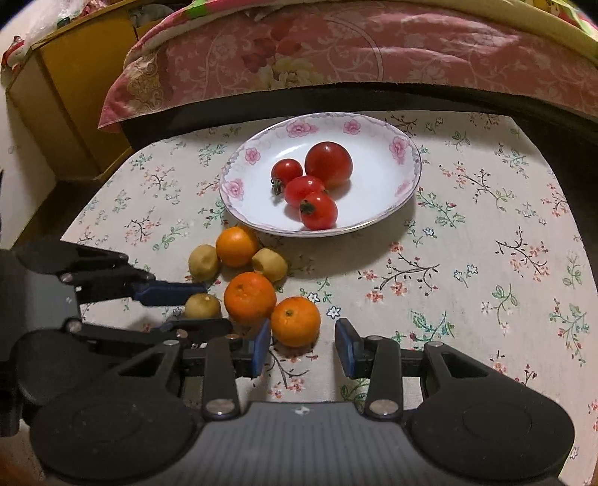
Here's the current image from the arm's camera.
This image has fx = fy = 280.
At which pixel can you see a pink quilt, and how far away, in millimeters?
[336, 49], 253 mm
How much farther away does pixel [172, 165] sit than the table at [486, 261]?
roughly 161 mm
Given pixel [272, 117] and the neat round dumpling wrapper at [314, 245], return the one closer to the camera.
I don't see a neat round dumpling wrapper.
